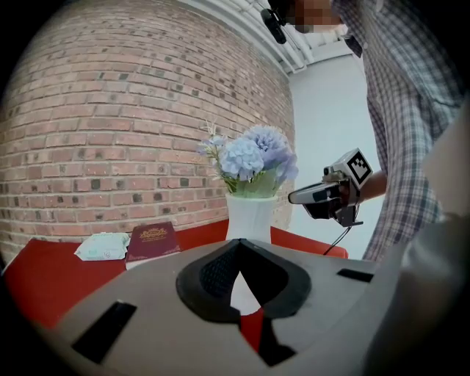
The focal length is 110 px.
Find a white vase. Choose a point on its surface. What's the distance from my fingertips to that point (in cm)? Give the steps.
Where the fingertips would meet: at (244, 237), depth ≈ 11.0 cm
White vase: at (250, 216), depth ≈ 13.7 cm
Ahead = object depth - fingertip depth = 13.7 - 11.0 = 2.7 cm
Right of the fingertips ≈ 1.0 cm
Down from the fingertips ≈ -1.6 cm
Total distance = √(ahead² + right² + down²) = √(2.7² + 1.0² + (-1.6)²) = 3.3 cm
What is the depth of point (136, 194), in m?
0.35
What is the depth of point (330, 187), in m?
0.18
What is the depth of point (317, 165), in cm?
115.4
